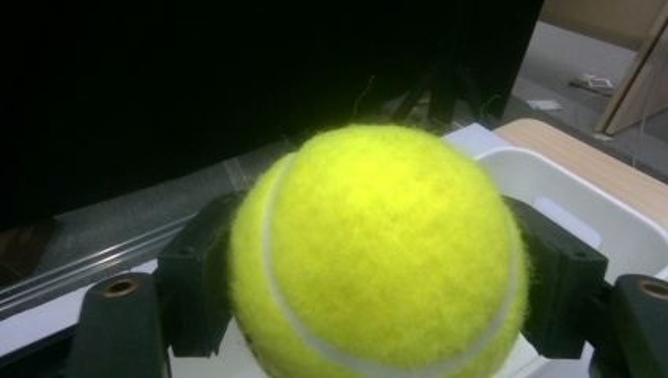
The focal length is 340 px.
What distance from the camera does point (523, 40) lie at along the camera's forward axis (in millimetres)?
1120

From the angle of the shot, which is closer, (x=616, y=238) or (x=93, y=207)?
(x=616, y=238)

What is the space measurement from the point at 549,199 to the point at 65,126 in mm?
1054

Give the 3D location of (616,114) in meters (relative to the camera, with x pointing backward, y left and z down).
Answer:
(-1.359, -1.134, -0.298)

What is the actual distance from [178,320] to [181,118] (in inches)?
40.21

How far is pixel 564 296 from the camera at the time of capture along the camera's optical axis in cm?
6.8

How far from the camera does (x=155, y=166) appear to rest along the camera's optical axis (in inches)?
41.00

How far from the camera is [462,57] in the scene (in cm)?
126.4

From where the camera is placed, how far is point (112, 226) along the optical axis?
1144 mm

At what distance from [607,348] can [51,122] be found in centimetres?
109.7

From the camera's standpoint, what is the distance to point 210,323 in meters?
0.07

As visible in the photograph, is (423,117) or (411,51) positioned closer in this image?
(411,51)

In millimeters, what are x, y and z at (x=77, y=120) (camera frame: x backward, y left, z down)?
(-864, 649, -173)

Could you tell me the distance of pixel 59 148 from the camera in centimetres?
88.9

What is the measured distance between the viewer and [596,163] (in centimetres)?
36.6

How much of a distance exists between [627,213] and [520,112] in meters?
1.65
